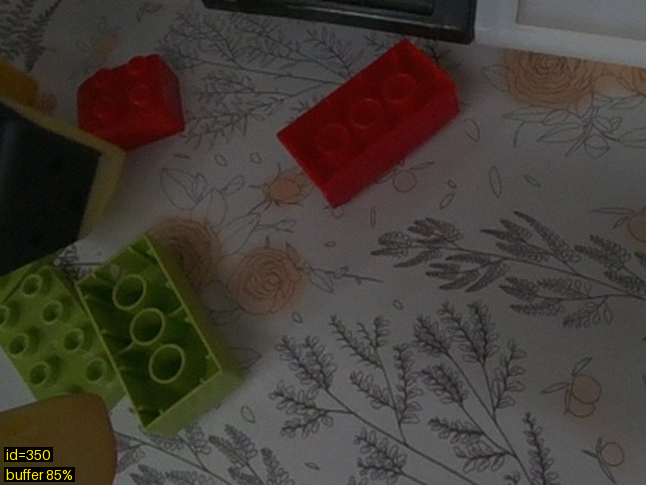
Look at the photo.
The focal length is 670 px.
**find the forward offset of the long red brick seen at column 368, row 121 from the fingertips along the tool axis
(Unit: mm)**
About 168 mm

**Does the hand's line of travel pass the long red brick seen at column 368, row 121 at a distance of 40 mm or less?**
Yep

